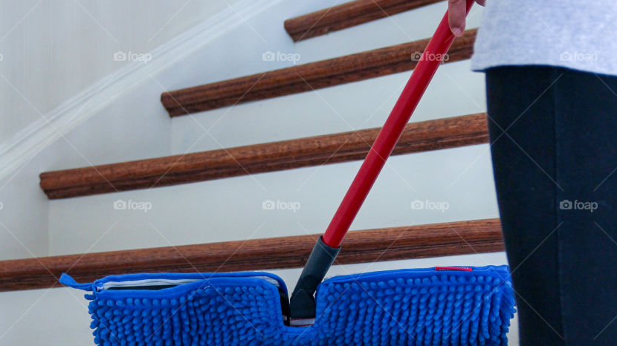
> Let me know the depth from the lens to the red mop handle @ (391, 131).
102.0 centimeters
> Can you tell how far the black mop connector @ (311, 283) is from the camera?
103.1 centimeters
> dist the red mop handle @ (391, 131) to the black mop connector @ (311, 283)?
16.1 centimeters
